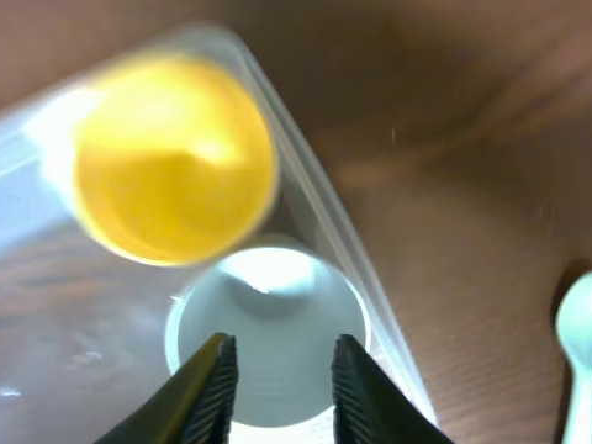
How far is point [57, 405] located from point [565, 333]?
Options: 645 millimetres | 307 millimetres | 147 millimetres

307 millimetres

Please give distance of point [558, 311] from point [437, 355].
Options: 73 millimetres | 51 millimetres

73 millimetres

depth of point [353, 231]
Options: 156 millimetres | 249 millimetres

249 millimetres

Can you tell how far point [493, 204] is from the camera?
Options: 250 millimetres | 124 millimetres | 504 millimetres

250 millimetres

